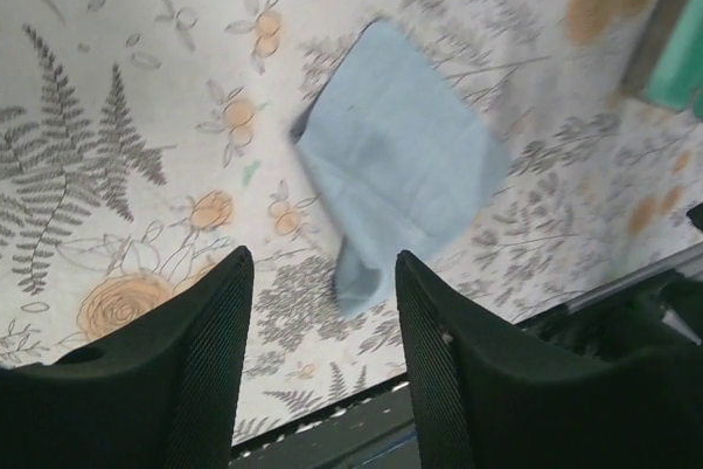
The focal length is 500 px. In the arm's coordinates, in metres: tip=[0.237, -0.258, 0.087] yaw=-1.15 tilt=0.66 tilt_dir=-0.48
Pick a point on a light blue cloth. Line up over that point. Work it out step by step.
Light blue cloth: at (401, 152)
Going straight down, the gripper lands at: (228, 161)
Error right in the image ≈ 0.089 m
Error up in the image ≈ -0.014 m
Image right, in the arm's axes = (cos(yaw), sin(yaw)) = (cos(-1.15), sin(-1.15)) = (0.408, -0.913)
Image up, in the arm's axes = (-sin(yaw), cos(yaw)) = (0.913, 0.408)
Move = error right × image right + error up × image up = 0.089 × (0.408, -0.913) + (-0.014) × (0.913, 0.408) = (0.024, -0.087) m
Target = tip + move = (0.237, -0.258) + (0.024, -0.087) = (0.261, -0.345) m
Length of the move = √(0.024² + (-0.087)²) = 0.090 m
Already lined up (within 0.02 m)? 0.090 ≥ 0.02, so no
